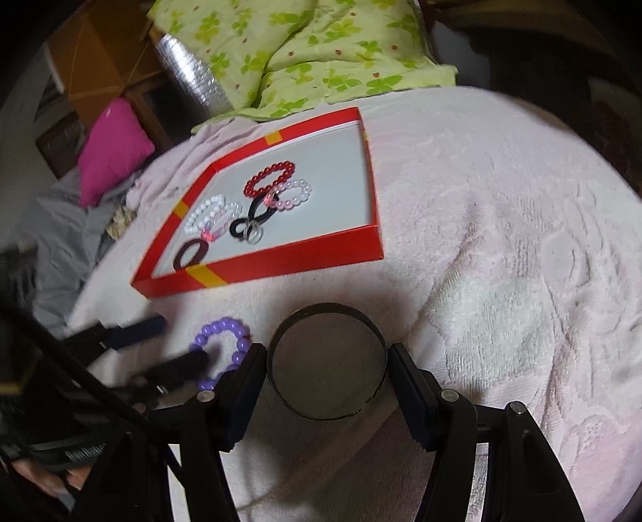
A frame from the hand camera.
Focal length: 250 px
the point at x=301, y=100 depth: 52.2 cm
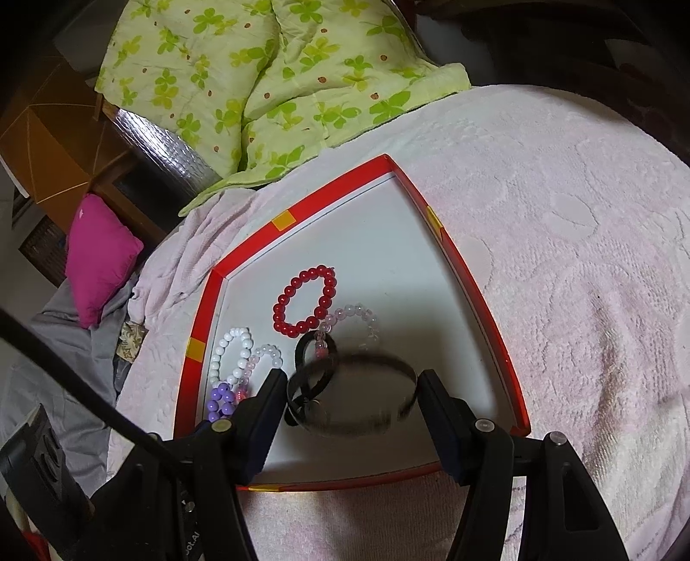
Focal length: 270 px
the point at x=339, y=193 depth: 26.7 cm
